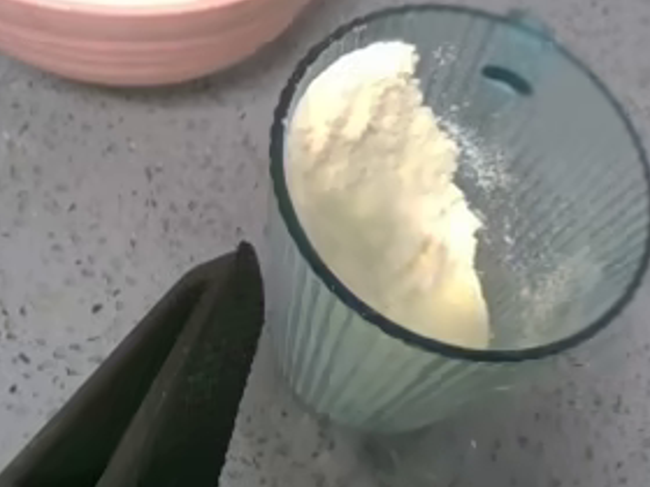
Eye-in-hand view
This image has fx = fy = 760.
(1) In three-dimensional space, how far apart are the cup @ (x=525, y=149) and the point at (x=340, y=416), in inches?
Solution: 3.5 inches.
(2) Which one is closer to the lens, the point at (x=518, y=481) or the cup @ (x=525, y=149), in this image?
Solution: The cup @ (x=525, y=149).
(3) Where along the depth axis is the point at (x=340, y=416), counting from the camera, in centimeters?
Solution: 21.3 centimeters.
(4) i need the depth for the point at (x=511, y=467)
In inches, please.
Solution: 9.3 inches.
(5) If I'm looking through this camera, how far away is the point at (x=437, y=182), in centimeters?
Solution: 19.7 centimeters.
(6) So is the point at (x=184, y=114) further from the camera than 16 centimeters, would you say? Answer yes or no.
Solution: Yes.
